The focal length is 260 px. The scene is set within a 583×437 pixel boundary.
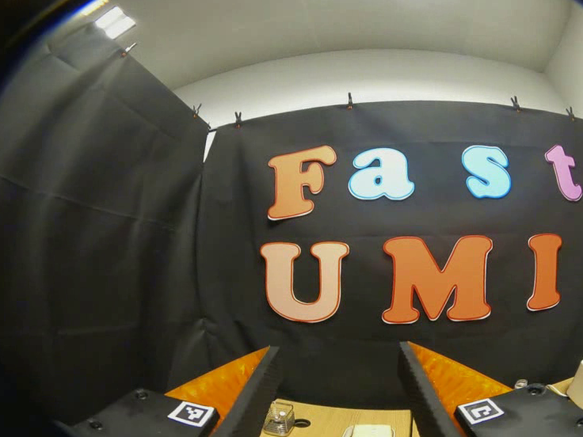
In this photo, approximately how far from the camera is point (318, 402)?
0.64m

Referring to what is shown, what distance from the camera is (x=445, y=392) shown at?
66mm

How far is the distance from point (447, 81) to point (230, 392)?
2080 millimetres

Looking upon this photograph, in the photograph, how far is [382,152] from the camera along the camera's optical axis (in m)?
0.74

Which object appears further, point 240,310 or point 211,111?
point 211,111

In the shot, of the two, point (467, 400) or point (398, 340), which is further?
point (398, 340)

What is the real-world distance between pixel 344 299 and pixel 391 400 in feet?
1.42

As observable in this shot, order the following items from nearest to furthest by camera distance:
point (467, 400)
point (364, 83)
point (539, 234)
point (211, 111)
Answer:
point (467, 400) < point (539, 234) < point (364, 83) < point (211, 111)

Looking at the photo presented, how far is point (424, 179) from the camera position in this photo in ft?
2.19

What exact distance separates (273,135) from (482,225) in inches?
31.83

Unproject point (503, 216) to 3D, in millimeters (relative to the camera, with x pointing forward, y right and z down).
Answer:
(541, 602, -17)

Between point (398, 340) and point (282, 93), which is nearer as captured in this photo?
point (398, 340)

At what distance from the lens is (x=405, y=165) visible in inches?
27.62

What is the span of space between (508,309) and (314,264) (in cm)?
61.0

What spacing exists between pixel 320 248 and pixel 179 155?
65.4 centimetres

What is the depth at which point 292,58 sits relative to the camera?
1863mm

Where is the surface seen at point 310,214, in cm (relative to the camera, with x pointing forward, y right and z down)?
(78.1, 5.9, -1.3)

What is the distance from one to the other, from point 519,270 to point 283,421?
2.655 feet

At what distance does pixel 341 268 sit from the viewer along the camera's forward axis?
70.2 centimetres

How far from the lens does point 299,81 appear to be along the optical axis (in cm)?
173.2

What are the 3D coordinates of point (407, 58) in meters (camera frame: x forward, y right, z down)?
(1.498, 0.849, -1.496)

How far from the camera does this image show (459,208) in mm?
603

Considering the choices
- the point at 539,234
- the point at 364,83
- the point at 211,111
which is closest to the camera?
the point at 539,234
